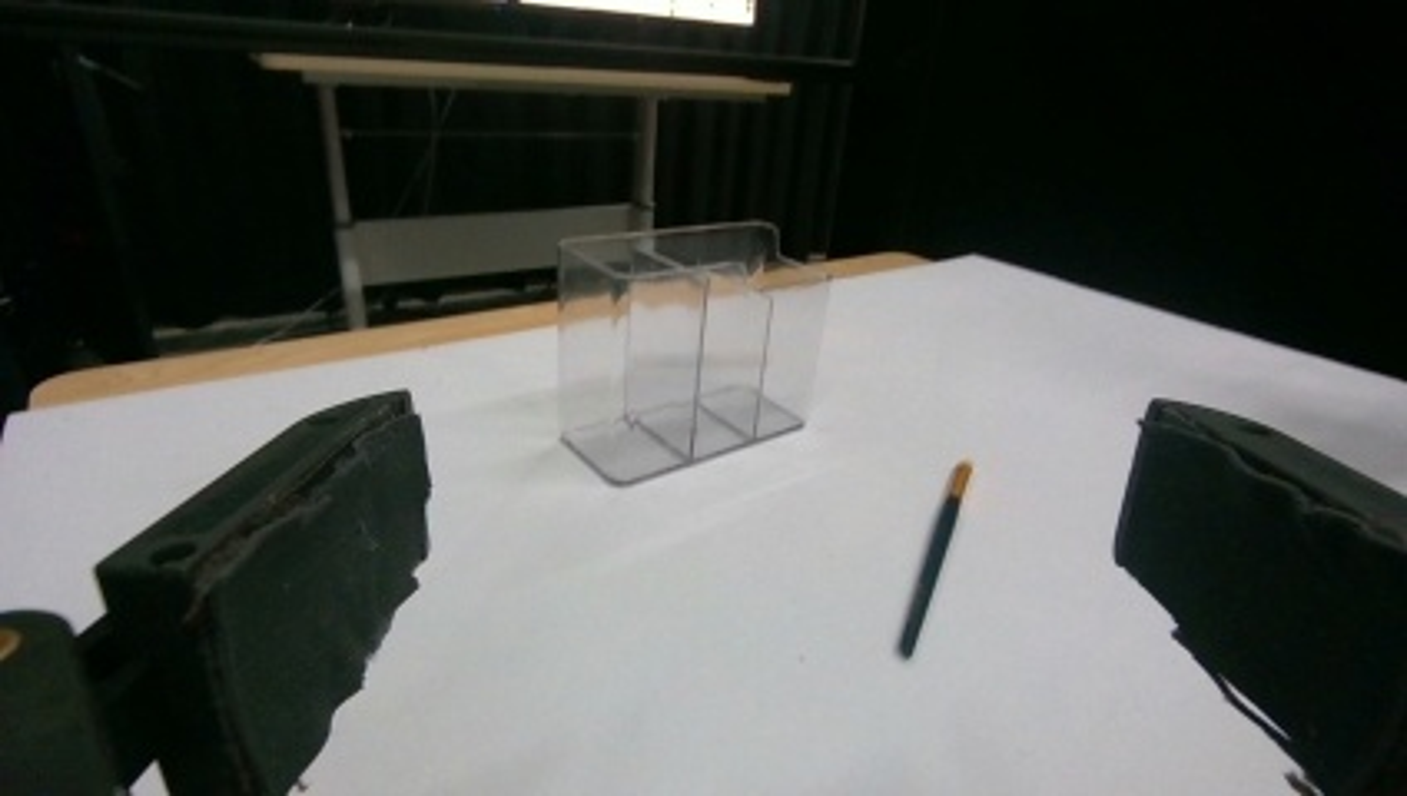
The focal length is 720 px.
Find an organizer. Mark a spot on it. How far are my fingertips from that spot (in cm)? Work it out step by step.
Where the fingertips would meet: at (764, 446), depth ≈ 11.4 cm
Organizer: at (691, 320), depth ≈ 32.2 cm
Ahead = object depth − fingertip depth = 32.2 − 11.4 = 20.8 cm
Right of the fingertips ≈ -1.5 cm
Down from the fingertips ≈ -4.3 cm
Straight-line distance = √(ahead² + right² + down²) = √(20.8² + (-1.5)² + (-4.3)²) = 21.3 cm
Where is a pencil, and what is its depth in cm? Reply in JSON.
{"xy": [960, 475], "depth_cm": 36.0}
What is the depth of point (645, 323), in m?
0.307
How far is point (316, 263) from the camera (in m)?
2.079
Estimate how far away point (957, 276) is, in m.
0.717
